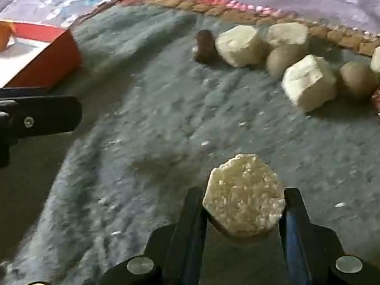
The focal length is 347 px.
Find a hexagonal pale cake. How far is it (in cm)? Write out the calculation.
Position in the image: (245, 202)
Endpoints: (223, 163), (266, 234)
Size in pixels = sqrt((266 - 223)^2 + (234 - 163)^2) = 83 px
Real size ≈ 2.7 cm
Depth = focal length * real size / size in pixels = 347 * 2.7 / 83 = 11.3 cm
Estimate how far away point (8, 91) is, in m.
0.158
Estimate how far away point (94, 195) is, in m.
0.175
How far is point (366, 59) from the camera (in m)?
0.209
